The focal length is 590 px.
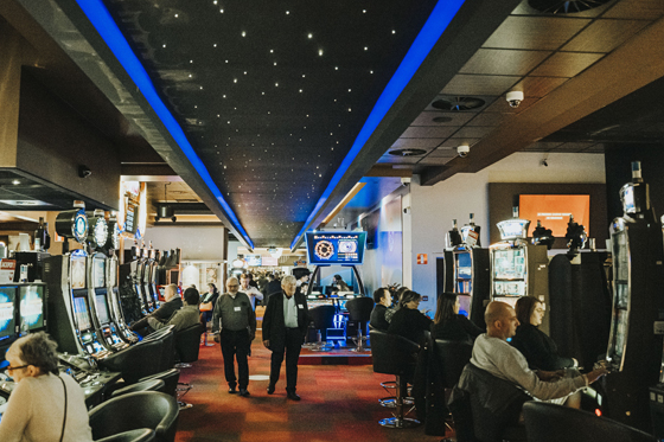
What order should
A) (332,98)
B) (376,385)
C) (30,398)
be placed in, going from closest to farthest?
(30,398) < (332,98) < (376,385)

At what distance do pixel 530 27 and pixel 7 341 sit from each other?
3.86 m

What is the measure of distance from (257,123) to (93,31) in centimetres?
260

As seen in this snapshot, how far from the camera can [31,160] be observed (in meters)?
4.72

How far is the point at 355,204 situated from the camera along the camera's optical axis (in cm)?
1405

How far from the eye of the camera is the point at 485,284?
22.8 ft

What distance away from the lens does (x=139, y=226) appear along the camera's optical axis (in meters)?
10.3

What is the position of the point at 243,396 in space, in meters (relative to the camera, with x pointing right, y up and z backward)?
(-0.96, -1.89, -6.29)

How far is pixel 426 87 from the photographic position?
3.58m

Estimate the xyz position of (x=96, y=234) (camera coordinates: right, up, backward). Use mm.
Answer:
(-2116, -117, -5138)

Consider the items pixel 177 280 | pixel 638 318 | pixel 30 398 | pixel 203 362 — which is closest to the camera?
pixel 30 398

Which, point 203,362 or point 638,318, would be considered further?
point 203,362

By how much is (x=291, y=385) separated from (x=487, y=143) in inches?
153

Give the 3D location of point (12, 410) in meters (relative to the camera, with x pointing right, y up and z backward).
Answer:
(-1.21, -0.72, -2.14)

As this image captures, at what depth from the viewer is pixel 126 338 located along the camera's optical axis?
17.7ft

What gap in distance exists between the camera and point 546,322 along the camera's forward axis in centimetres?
640

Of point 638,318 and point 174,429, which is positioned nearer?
point 174,429

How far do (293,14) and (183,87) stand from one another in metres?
1.51

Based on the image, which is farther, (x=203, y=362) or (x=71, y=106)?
(x=203, y=362)

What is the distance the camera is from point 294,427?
5051 mm

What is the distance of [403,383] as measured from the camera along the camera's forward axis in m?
5.40

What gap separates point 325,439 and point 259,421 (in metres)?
0.80

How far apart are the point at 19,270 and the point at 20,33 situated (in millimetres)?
1719
